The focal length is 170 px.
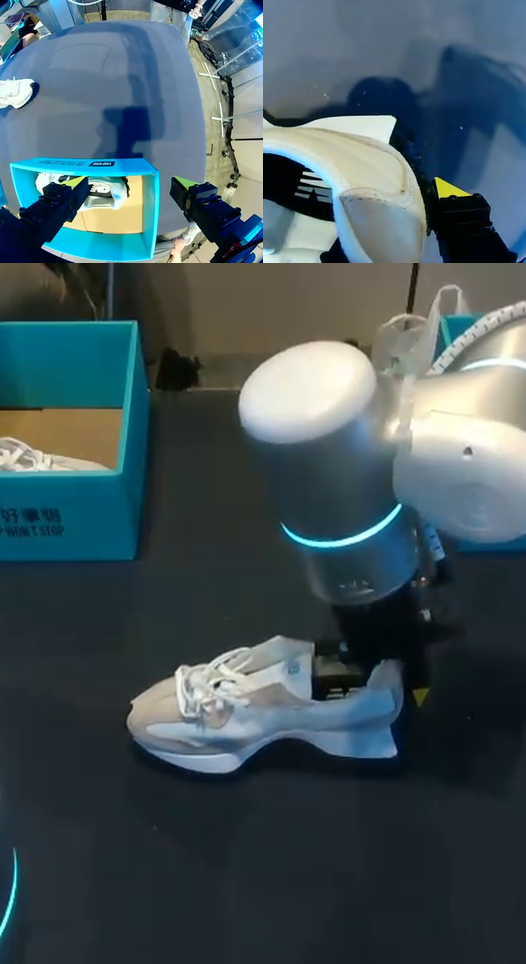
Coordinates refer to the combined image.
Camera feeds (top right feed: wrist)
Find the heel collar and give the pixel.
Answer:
(367, 201)

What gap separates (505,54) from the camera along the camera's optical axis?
0.632 feet

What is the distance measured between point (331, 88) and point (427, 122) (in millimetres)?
107

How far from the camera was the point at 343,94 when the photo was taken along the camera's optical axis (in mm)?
169

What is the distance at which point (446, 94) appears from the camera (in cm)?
18.6

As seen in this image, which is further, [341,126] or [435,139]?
[435,139]

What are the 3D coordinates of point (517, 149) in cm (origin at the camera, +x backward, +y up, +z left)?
(-21.6, -3.2, -18.6)

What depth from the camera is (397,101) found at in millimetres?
178

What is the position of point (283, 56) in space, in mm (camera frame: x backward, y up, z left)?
(-151, 78, 126)

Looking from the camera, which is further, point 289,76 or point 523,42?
point 523,42

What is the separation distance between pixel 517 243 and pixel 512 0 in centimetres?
49.8

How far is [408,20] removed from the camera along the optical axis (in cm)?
16.7

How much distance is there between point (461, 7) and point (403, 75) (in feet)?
0.43

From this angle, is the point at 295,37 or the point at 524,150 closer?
the point at 295,37

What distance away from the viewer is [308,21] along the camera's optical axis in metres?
0.15

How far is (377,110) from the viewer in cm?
17.6

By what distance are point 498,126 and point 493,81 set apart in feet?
0.20

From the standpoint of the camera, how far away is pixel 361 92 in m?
0.17
